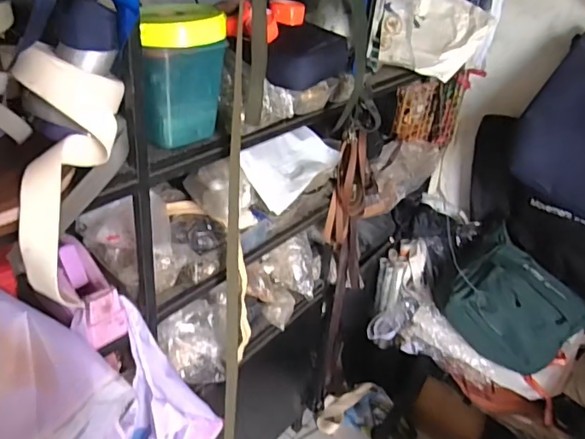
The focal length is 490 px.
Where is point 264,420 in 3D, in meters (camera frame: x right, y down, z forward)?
(-0.096, 0.671, 1.678)

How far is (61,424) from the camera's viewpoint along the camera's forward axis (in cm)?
66.7

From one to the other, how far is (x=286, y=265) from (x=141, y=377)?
1.563 ft

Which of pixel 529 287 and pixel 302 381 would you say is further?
pixel 302 381

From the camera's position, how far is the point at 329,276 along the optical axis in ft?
4.382

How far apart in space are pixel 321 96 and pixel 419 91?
1.534 feet

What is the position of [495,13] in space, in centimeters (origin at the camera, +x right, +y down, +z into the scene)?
(47.6, -48.5, 115.6)

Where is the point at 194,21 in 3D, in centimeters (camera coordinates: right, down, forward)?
(-13.3, -26.7, 64.7)

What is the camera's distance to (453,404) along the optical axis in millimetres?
1585

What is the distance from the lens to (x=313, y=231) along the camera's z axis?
130.3 cm

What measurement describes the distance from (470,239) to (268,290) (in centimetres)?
74.8

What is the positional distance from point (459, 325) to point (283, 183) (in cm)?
77.6

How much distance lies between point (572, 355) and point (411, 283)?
0.472 m

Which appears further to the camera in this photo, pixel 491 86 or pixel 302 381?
pixel 302 381

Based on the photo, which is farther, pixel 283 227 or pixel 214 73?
pixel 283 227

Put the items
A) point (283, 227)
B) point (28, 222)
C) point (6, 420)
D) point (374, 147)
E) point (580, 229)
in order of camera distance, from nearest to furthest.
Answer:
point (28, 222), point (6, 420), point (283, 227), point (374, 147), point (580, 229)

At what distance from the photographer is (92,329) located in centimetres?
71.9

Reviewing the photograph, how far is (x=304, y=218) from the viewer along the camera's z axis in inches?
44.03

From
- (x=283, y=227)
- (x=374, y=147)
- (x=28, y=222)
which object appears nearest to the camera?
(x=28, y=222)

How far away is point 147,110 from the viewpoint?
2.230 ft

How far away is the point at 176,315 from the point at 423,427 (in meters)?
1.090

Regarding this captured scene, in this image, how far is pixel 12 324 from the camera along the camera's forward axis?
2.193 ft

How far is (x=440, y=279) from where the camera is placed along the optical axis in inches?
60.10
